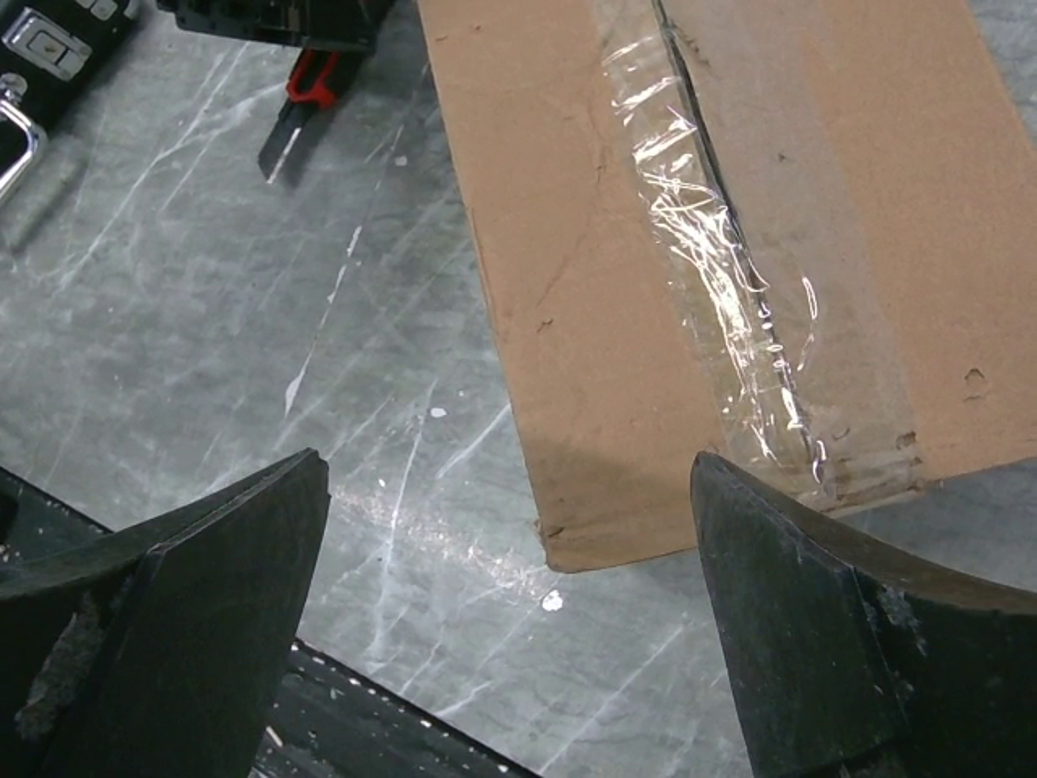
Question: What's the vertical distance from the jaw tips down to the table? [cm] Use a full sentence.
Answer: To bring its tips level with the table, the hand must descend 15.3cm.

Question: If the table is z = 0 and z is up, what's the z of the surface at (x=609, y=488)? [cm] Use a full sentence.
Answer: The surface at (x=609, y=488) is 10.4cm above the table.

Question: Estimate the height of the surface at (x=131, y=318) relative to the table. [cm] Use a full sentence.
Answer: Measured up from the table, the surface at (x=131, y=318) is at 0.0cm.

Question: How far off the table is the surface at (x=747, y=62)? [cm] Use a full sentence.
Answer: Measured up from the table, the surface at (x=747, y=62) is at 10.4cm.

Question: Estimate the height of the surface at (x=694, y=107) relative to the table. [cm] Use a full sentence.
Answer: Relative to the table, the height of the surface at (x=694, y=107) is 10.5cm.

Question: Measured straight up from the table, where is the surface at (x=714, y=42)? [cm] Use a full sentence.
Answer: Measured up from the table, the surface at (x=714, y=42) is at 10.5cm.

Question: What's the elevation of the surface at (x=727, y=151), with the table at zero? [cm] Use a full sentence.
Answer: The surface at (x=727, y=151) is 10.4cm above the table.

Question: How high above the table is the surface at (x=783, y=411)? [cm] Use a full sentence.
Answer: Relative to the table, the height of the surface at (x=783, y=411) is 10.4cm.

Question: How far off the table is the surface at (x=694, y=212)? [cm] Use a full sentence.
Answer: The surface at (x=694, y=212) is 10.4cm above the table.

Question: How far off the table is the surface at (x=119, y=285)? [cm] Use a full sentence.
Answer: Measured up from the table, the surface at (x=119, y=285) is at 0.0cm.

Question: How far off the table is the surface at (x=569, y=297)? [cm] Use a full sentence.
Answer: Measured up from the table, the surface at (x=569, y=297) is at 10.3cm.

